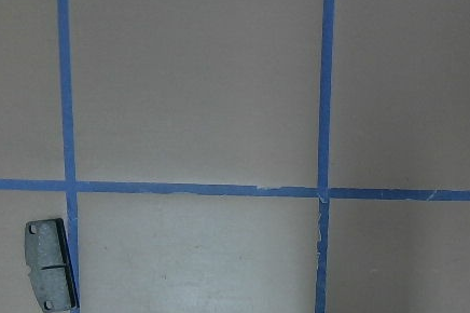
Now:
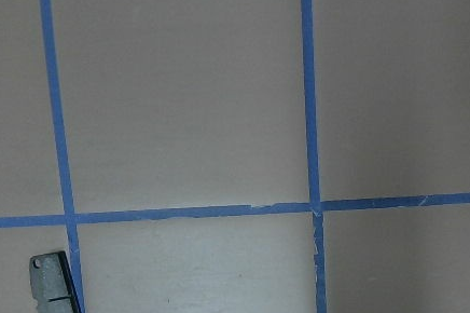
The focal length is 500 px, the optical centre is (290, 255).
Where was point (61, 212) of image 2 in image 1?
[62, 178]
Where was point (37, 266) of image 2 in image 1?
[32, 231]
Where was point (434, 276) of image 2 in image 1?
[436, 273]
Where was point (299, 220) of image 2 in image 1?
[305, 205]
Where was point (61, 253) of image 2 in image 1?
[59, 220]
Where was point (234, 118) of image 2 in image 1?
[247, 96]
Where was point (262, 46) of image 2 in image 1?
[281, 25]
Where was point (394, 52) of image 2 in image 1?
[414, 42]
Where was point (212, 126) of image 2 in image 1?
[224, 103]
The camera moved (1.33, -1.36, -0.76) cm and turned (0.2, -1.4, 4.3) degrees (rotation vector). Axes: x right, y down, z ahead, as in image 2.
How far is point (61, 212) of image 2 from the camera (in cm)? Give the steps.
In image 1: (62, 178)
Lens distortion: small
With the camera's turn undone = (62, 178) rotated by (-0.2, 1.4, -4.3) degrees = (72, 197)
Disparity in y = 197 - 212 = -15 px
Pixels from centre = 197 - 255 = -58 px
Depth = (focal length × move down - pixels from centre × move ahead) / disparity = (500 × (-1.36) - (-58) × (-0.76)) / (-15) = (-680 - 44.08) / (-15) = -724.08 / (-15) = 48.3 cm
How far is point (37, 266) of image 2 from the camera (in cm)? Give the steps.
In image 1: (32, 231)
Lens distortion: small
With the camera's turn undone = (32, 231) rotated by (-0.2, 1.4, -4.3) degrees = (46, 252)
Disparity in y = 252 - 266 = -14 px
Pixels from centre = 252 - 255 = -3 px
Depth = (focal length × move down - pixels from centre × move ahead) / disparity = (500 × (-1.36) - (-3) × (-0.76)) / (-14) = (-680 - 2.28) / (-14) = -682.28 / (-14) = 48.7 cm
